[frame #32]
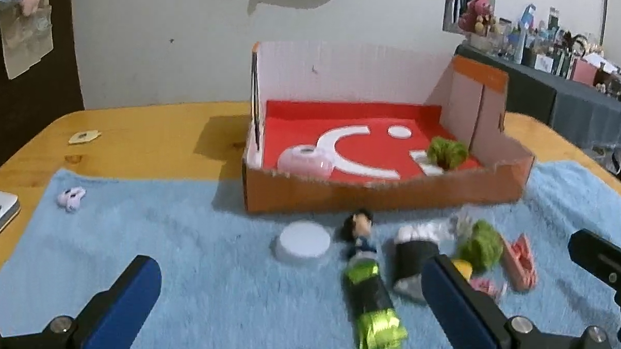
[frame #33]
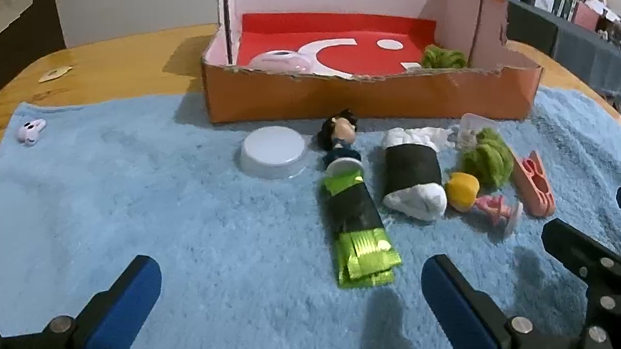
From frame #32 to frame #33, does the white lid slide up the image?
yes
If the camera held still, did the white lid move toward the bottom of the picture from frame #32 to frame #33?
no
